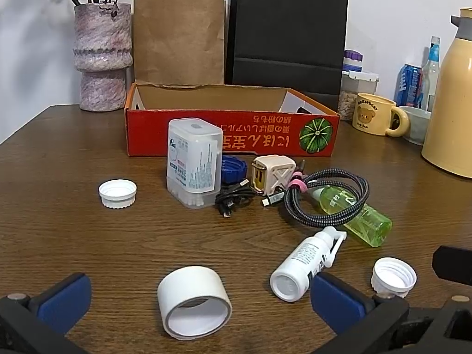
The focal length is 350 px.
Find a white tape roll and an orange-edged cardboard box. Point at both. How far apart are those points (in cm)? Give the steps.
White tape roll: at (197, 291), depth: about 19.8 cm
Orange-edged cardboard box: at (261, 120), depth: about 48.9 cm
Offset across the image: about 18.4 cm
Depth offset = 48.9 - 19.8 = 29.1 cm
Total distance = sqrt(offset across the image^2 + depth offset^2) = sqrt(18.4^2 + 29.1^2) = 34.4 cm
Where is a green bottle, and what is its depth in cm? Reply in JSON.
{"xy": [369, 224], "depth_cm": 30.7}
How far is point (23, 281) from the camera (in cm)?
24.7
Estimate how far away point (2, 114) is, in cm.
81.3
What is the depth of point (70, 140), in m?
0.548
